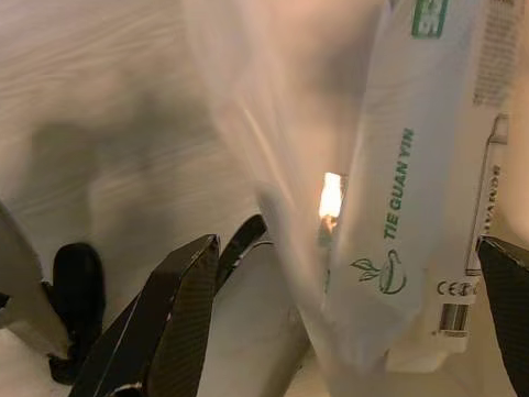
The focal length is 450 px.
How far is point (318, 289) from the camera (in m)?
0.15
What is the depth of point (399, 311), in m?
0.12
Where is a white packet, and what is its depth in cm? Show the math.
Position in the image: (431, 132)
Edges: (359, 134), (500, 163)
Apparent span = sqrt((500 - 359)^2 + (163 - 134)^2) = 144 px
Physical span: about 4.1 cm
Distance = focal length * physical span / apparent span = 450 * 4.1 / 144 = 12.8 cm
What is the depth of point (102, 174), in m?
0.59
